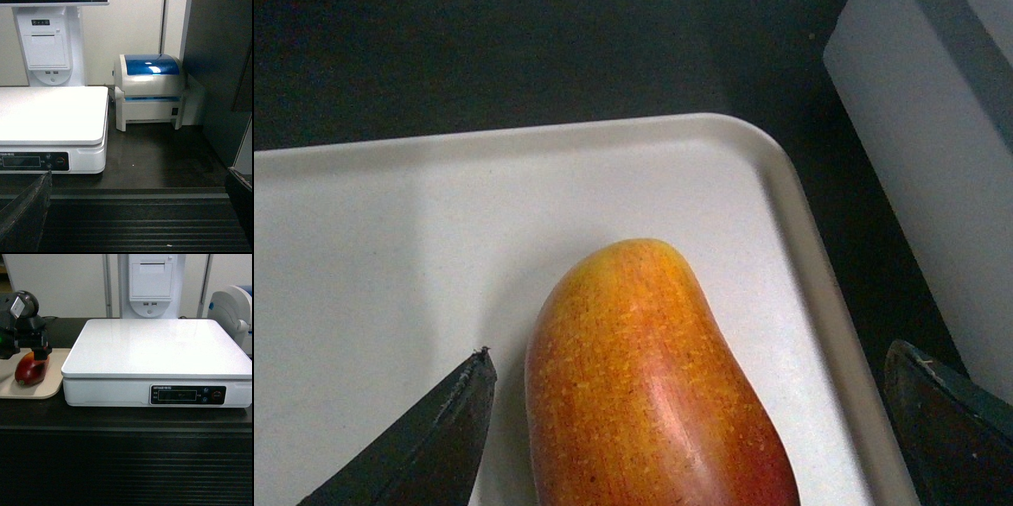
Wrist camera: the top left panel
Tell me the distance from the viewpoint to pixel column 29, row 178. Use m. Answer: Roughly 0.377 metres from the viewpoint.
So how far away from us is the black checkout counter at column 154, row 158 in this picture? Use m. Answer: Around 0.454 metres.
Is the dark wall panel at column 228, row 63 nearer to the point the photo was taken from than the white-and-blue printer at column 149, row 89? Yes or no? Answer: yes
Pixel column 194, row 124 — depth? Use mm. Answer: About 575 millimetres from the camera.
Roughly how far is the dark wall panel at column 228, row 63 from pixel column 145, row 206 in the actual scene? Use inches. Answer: It's about 10.8 inches.
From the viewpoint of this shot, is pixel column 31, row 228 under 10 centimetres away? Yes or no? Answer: yes
